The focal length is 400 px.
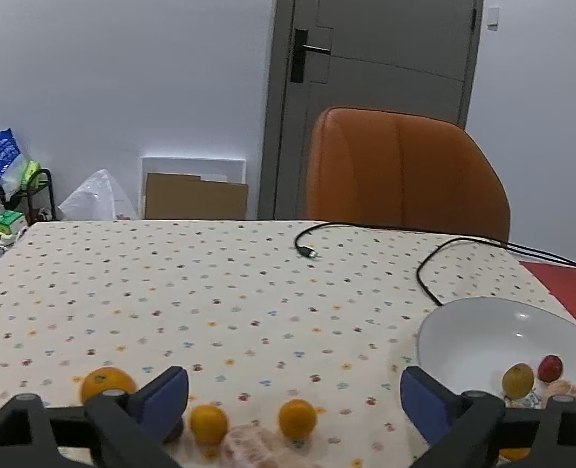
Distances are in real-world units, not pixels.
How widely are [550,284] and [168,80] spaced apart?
1.573 metres

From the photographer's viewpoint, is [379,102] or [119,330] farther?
[379,102]

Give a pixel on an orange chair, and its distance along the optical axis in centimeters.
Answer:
(403,170), 74.4 centimeters

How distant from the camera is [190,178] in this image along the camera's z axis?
5.500 feet

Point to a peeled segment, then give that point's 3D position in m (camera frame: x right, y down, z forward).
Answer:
[252,456], at (-0.020, 0.122, 0.197)

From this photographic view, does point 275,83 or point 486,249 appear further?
point 275,83

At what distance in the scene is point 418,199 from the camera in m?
0.754

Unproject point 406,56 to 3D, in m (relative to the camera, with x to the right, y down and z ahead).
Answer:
(0.505, -0.780, 1.576)

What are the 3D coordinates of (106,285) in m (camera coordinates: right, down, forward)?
(-0.185, 0.049, 0.379)

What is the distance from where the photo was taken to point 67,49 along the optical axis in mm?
1459

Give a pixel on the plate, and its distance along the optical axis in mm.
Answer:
(489,332), 321 mm

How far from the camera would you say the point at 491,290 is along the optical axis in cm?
44.0

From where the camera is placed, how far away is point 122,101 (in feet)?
5.190

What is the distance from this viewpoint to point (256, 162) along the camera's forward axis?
172.9cm

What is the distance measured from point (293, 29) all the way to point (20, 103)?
1.288 meters

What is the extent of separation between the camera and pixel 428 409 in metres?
0.110

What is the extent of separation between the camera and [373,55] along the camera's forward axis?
1.570 metres

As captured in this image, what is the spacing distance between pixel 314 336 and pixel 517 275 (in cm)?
32.9

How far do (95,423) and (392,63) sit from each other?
1.768 metres

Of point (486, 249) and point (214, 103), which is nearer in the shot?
point (486, 249)
